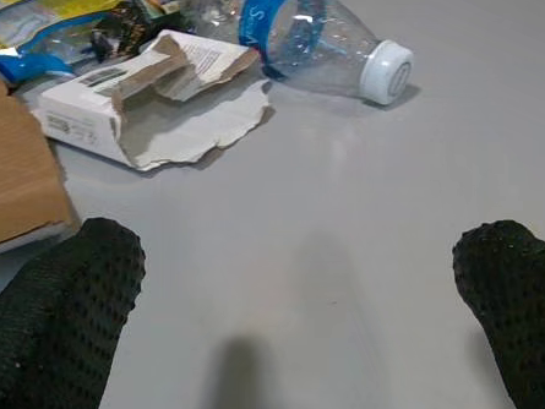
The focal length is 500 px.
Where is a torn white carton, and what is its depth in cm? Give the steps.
Location: (147, 112)
Endpoints: (73, 144), (253, 63)
Span in pixels = sqrt((253 - 73)^2 + (144 - 63)^2) = 197 px
True span: about 10.8 cm
Depth = focal length * true span / span in pixels = 500 * 10.8 / 197 = 27.4 cm
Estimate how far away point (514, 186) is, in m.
0.203
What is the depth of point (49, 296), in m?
0.068
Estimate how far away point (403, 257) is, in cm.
17.9
